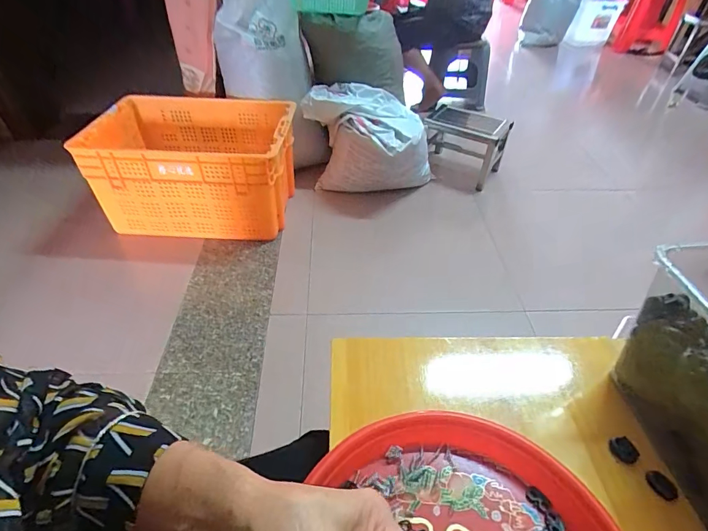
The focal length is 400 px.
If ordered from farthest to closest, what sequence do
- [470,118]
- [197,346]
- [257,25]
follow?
1. [470,118]
2. [257,25]
3. [197,346]

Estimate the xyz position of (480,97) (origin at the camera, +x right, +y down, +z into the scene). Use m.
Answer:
(0.760, -1.016, 2.408)

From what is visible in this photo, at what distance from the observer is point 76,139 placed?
113.8cm

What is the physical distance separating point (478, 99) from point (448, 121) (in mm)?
1032

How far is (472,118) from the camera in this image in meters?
1.766

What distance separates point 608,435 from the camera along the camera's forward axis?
34.5 centimetres

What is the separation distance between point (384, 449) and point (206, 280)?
3.214 ft

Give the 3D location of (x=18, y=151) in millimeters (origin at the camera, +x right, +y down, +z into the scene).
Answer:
(-1367, -466, 1625)

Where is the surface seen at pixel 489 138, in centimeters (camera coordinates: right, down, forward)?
(52.7, -49.3, 155.4)

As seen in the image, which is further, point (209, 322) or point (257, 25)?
point (257, 25)

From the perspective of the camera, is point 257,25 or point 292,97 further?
point 292,97

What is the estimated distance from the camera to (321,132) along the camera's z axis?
1.484 m

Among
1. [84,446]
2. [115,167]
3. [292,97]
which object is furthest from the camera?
[292,97]

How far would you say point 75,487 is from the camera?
0.833 feet

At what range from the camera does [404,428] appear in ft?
1.073

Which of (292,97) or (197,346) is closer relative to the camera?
(197,346)

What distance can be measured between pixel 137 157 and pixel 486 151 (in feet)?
4.072

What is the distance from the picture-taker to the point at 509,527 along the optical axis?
294 millimetres

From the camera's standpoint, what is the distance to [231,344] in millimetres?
1006

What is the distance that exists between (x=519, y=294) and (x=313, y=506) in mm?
2009

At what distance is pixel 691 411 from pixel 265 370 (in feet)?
2.923

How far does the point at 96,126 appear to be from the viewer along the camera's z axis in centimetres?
118.5

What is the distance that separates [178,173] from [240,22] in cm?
50.3
